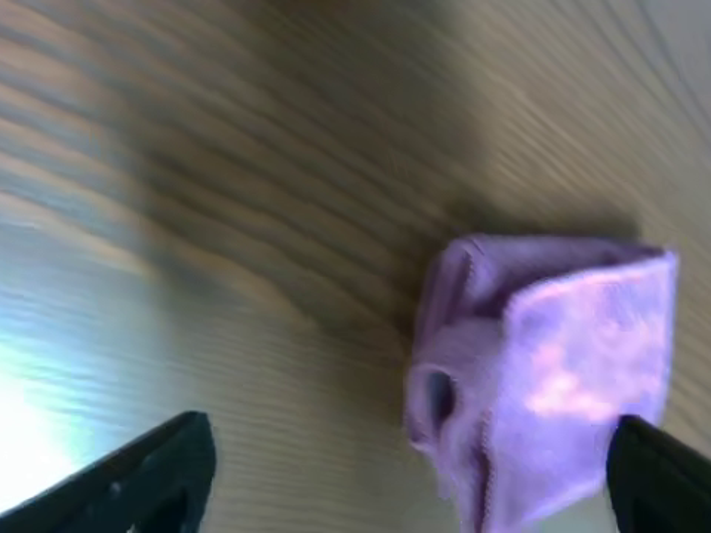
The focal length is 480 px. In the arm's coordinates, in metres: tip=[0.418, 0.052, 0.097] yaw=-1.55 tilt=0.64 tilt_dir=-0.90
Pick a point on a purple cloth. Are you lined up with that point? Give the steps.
Purple cloth: at (551, 372)
Spot straight below the gripper: (264, 332)
Gap right in the picture ≈ 0.109 m
Gap up in the picture ≈ -0.019 m
Picture right, in the arm's axes = (cos(yaw), sin(yaw)) = (cos(-1.55), sin(-1.55)) = (0.021, -1.000)
Picture up, in the arm's axes = (-sin(yaw), cos(yaw)) = (1.000, 0.021)
Move = gap right × picture right + gap up × picture up = 0.109 × (0.021, -1.000) + (-0.019) × (1.000, 0.021) = (-0.017, -0.109) m
Goal = tip + move = (0.418, 0.052) + (-0.017, -0.109) = (0.401, -0.057) m
Length of the move = √((-0.017)² + (-0.109)²) = 0.110 m
Lined up (within 0.02 m)? 0.110 ≥ 0.02, so no
